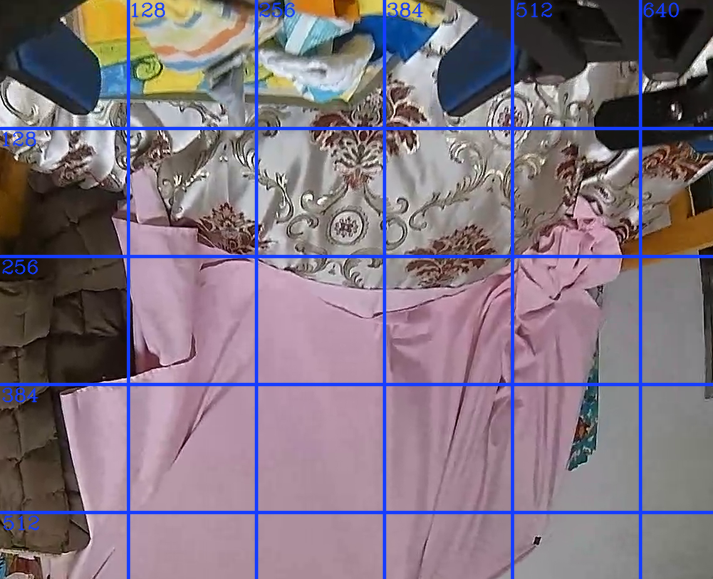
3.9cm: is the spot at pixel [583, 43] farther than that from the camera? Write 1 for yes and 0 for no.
1

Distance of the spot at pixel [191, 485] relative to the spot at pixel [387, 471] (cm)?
45.3

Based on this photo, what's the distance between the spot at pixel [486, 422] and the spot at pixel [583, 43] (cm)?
127.0

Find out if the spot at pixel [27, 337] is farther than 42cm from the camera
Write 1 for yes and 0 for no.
1

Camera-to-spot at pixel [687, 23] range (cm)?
6.8

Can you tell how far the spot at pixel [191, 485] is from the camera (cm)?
112.1

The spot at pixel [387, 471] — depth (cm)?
119.6

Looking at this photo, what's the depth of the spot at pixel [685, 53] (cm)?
7.4

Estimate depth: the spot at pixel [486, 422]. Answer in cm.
126.1

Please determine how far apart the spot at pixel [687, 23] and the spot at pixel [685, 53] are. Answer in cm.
0.8

